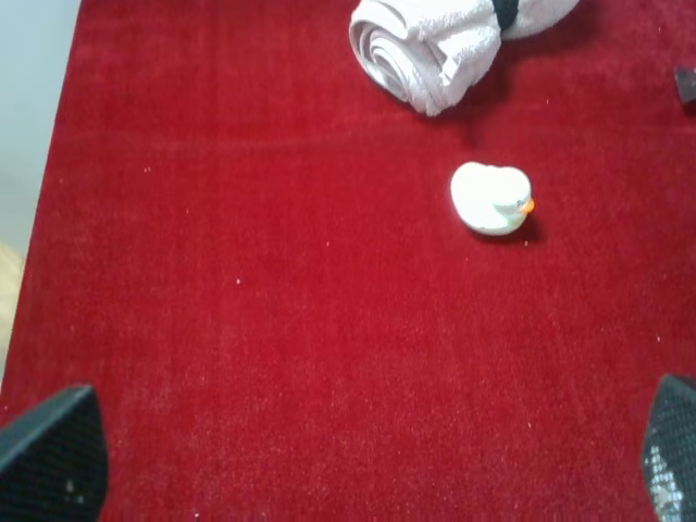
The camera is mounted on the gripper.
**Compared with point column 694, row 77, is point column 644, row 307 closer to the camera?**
Yep

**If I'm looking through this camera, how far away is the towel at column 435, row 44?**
Maybe 41.4 cm.

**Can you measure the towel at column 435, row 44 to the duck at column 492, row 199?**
About 10.5 cm, straight-line.

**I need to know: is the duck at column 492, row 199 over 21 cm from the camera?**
Yep

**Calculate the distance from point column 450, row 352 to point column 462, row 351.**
0.7 cm or so.

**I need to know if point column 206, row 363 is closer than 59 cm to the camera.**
Yep

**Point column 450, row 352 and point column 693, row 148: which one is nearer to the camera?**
point column 450, row 352

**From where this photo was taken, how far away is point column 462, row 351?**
Estimated at 38.2 cm.

